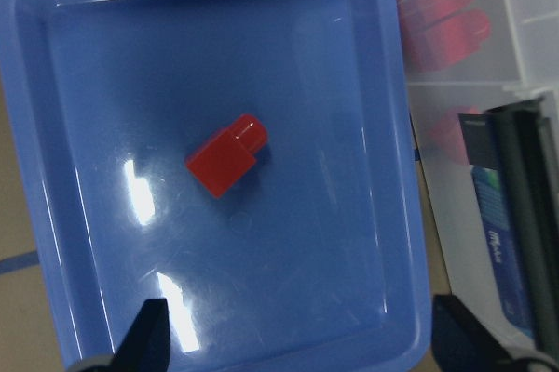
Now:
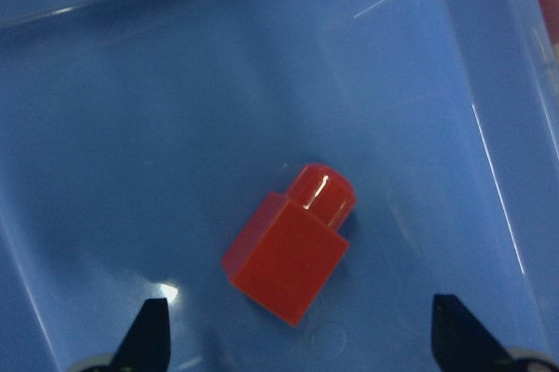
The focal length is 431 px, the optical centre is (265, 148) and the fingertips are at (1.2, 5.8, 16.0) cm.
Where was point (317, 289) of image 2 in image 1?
[233, 180]
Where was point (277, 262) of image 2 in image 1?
[214, 159]
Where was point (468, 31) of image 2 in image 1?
[363, 56]
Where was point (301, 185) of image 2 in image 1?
[236, 125]
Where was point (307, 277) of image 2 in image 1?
[229, 172]
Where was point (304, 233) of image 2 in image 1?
[231, 148]
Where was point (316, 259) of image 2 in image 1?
[236, 163]
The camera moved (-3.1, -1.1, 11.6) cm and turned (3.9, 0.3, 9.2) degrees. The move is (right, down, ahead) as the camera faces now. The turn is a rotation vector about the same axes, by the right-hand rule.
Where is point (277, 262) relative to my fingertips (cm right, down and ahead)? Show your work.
Same point in image 1: (214, 159)
Lens distortion: small
Without the rotation = (214, 159) rotated by (-3.9, -0.3, -9.2) degrees = (216, 197)
Parallax in y = 197 - 262 = -65 px
Pixels from centre = 197 - 148 = 49 px
Depth = (focal length * move down - pixels from centre * move ahead) / parallax = (431 * (-1.1) - 49 * 11.6) / (-65) = (-474.1 - 568.4) / (-65) = -1042.5 / (-65) = 16.0 cm
Right of the camera = (x - centre x) * depth / focal length = (277 - 265) * 16.0 / 431 = 0.4 cm
Down from the camera = (y - centre y) * depth / focal length = (262 - 148) * 16.0 / 431 = 4.2 cm
From the fingertips = (right, down, depth) - fingertips = (0.4, 4.2, 16.0) - (1.2, 5.8, 16.0) = (-0.8, -1.6, 0.0) cm
Would closing now pinch that exact spot? maybe
